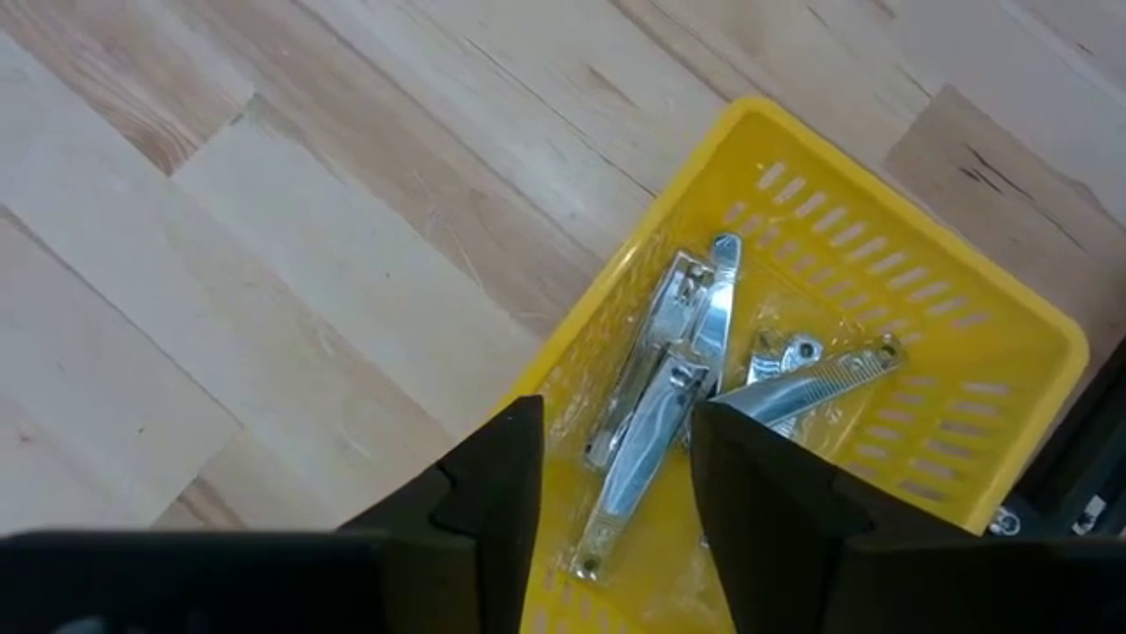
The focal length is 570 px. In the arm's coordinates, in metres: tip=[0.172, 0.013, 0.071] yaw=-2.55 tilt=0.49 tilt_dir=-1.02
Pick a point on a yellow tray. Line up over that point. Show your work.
Yellow tray: pixel (943, 430)
Spot straight below the gripper: (589, 406)
Gap right in the picture ≈ 0.103 m
Gap up in the picture ≈ -0.006 m
Picture right, in the arm's axes = (cos(yaw), sin(yaw)) = (cos(-2.55), sin(-2.55)) = (-0.830, -0.558)
Picture up, in the arm's axes = (-sin(yaw), cos(yaw)) = (0.558, -0.830)
Move = gap right × picture right + gap up × picture up = 0.103 × (-0.830, -0.558) + (-0.006) × (0.558, -0.830) = (-0.089, -0.052) m
New position = tip + move = (0.172, 0.013) + (-0.089, -0.052) = (0.083, -0.039) m
Distance to move = √((-0.089)² + (-0.052)²) = 0.103 m
Lined up already (within 0.02 m)? 0.103 ≥ 0.02, so no
